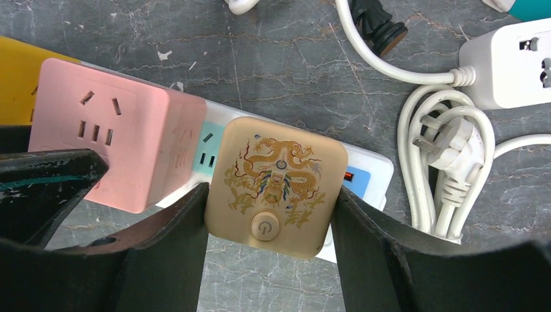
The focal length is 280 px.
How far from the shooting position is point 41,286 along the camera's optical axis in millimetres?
43

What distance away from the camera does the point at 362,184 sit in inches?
7.18

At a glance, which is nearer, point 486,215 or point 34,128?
point 34,128

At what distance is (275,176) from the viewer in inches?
4.76

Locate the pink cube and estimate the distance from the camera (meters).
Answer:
(110, 143), 0.125 meters

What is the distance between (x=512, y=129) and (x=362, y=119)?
4.23 inches

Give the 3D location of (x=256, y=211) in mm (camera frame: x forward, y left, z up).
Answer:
(123, 8, -24)

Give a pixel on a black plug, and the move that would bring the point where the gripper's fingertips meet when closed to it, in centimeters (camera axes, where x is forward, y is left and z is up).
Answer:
(380,26), offset (3.0, -7.0, 10.1)

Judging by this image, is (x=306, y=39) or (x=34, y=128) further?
(x=306, y=39)

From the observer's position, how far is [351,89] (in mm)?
202

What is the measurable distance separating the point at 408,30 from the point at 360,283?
15.8 cm

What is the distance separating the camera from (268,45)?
201 mm

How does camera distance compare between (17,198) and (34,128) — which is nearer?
(17,198)

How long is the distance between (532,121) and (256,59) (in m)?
0.202

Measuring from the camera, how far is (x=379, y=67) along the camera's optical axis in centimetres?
18.5

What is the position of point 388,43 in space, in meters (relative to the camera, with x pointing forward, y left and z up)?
(0.176, -0.072, 0.071)

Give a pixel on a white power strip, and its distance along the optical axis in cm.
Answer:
(369, 170), 18.1 cm

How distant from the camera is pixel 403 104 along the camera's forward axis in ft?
0.662

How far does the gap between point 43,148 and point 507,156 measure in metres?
0.285

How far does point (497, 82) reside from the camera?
16.7 cm
